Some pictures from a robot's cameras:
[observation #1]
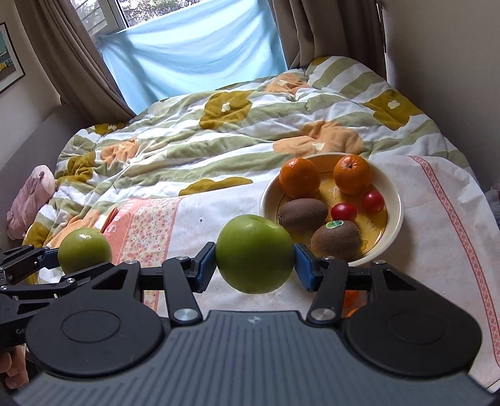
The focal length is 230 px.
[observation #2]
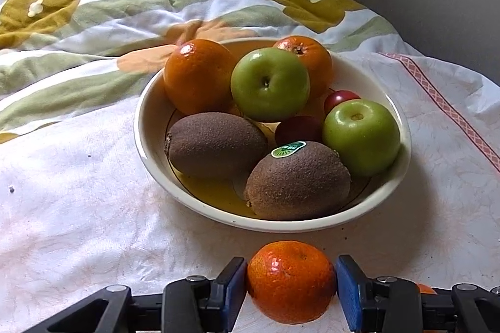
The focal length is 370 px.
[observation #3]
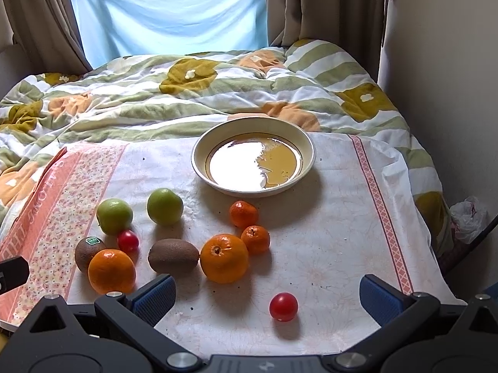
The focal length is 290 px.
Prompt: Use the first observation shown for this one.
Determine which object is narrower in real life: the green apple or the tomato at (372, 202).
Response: the tomato

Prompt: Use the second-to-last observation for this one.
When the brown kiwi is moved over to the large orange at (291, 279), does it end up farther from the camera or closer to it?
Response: closer

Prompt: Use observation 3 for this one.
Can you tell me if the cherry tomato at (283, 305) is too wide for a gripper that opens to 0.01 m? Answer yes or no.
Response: yes

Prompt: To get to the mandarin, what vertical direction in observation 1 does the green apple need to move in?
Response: up

